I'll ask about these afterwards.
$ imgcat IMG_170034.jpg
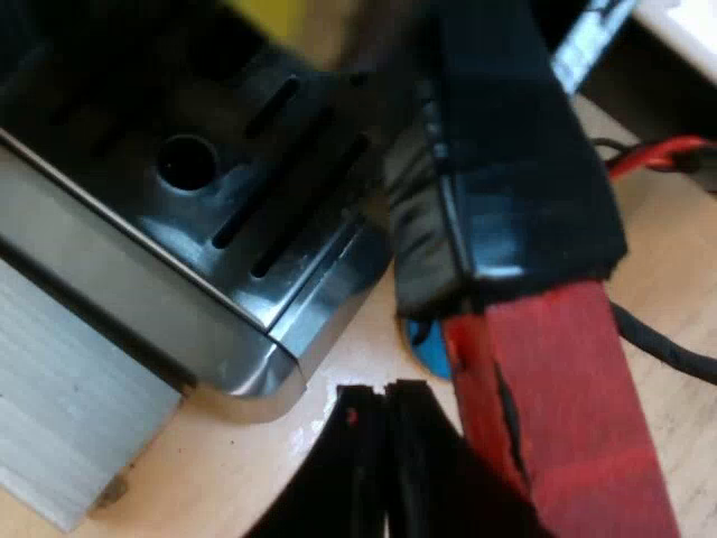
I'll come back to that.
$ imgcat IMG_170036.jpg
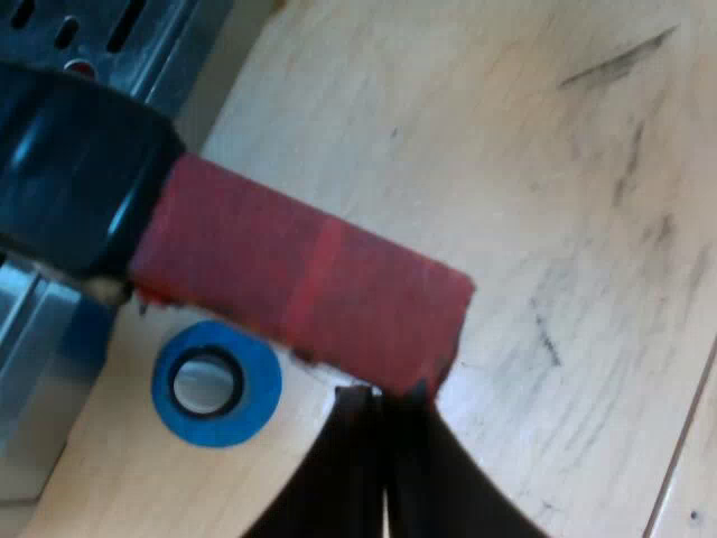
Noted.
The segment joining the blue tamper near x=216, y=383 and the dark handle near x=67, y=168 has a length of 13.1 centimetres.
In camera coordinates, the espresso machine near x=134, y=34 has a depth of 23.6 centimetres.
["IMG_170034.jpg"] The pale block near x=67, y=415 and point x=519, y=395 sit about 15.9 centimetres from each other.
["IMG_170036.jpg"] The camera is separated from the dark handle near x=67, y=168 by 8.9 centimetres.
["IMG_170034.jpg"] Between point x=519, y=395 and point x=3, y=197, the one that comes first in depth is point x=519, y=395.
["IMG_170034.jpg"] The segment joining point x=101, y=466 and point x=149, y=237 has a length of 7.1 centimetres.
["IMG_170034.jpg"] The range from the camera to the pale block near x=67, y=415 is 20.3 centimetres.
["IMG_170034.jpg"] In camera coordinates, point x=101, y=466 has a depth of 20.2 centimetres.
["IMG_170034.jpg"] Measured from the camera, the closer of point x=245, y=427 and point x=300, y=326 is point x=300, y=326.
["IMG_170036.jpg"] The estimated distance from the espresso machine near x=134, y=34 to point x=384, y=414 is 18.9 centimetres.
